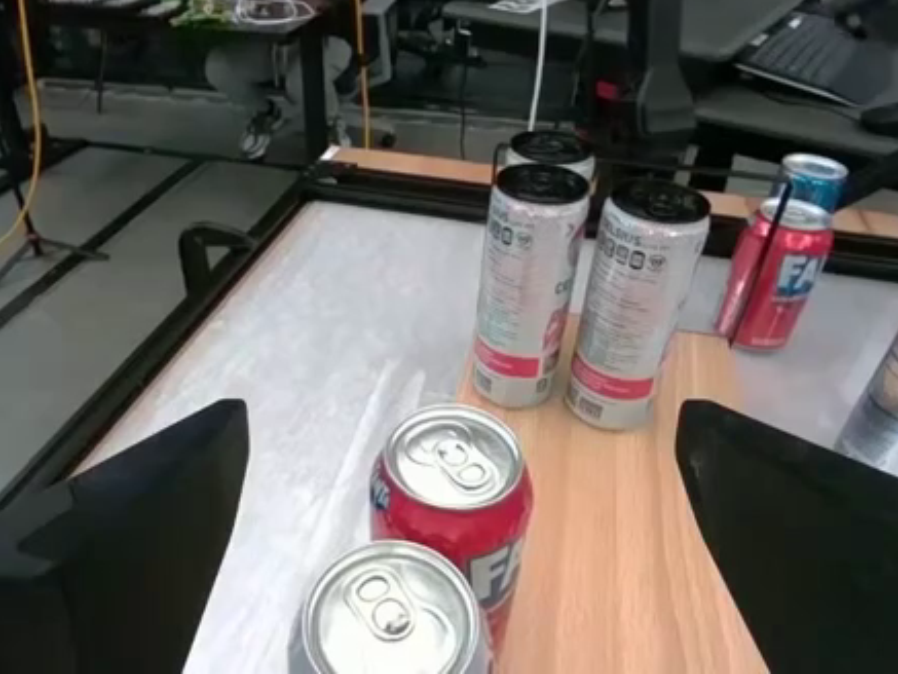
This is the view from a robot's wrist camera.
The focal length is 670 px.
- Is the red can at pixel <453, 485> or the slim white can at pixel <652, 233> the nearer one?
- The red can is the nearer one.
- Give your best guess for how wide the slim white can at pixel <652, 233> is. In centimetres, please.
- About 5.0 centimetres, judging by the image.
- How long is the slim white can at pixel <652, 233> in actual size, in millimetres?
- About 160 millimetres.
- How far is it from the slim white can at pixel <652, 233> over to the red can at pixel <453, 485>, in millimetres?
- Best guess: 187 millimetres.
